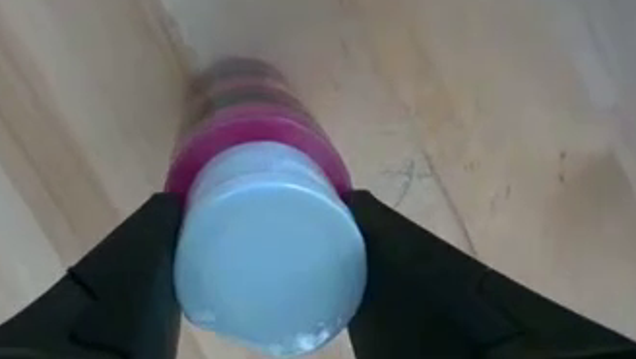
### What distance separates pixel <134, 334> from the camera? Give it in mm.
63

### What distance is pixel <49, 177> from the camera at? Give it in mm.
187

### Which object lies further away from the lens, pixel <80, 2> or pixel <90, 326>?
pixel <80, 2>

### Pixel <80, 2> is how far from pixel <369, 78>? Give it in mm.
85

### Could you estimate how far pixel <369, 78> is from the camera? Give it in mm.
178

